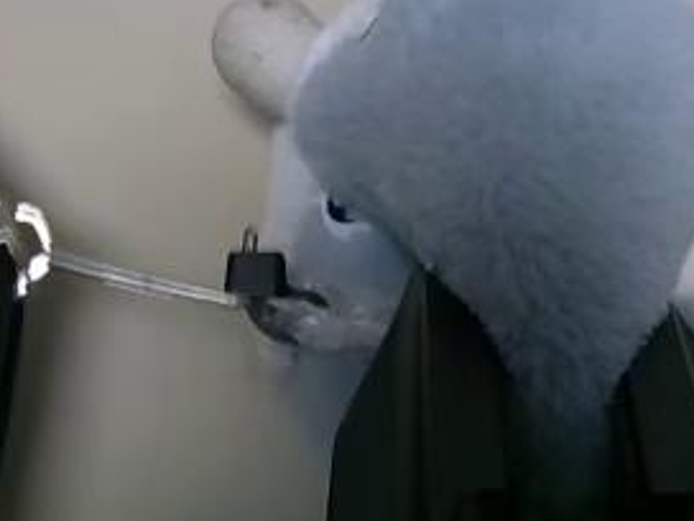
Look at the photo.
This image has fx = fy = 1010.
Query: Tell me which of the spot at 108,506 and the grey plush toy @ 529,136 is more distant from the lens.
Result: Of the spot at 108,506 and the grey plush toy @ 529,136, the more remote from the camera is the spot at 108,506.
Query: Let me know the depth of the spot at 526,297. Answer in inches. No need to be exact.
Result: From where the picture was taken, the spot at 526,297 is about 4 in away.
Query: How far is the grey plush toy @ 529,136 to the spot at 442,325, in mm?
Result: The distance of the grey plush toy @ 529,136 from the spot at 442,325 is about 23 mm.
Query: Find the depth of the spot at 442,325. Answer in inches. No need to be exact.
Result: Seen from the camera, the spot at 442,325 lies at a depth of 4 in.
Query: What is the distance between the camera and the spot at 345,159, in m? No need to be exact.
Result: The range from the camera to the spot at 345,159 is 0.13 m.
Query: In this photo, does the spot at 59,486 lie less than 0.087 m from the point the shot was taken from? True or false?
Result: False.
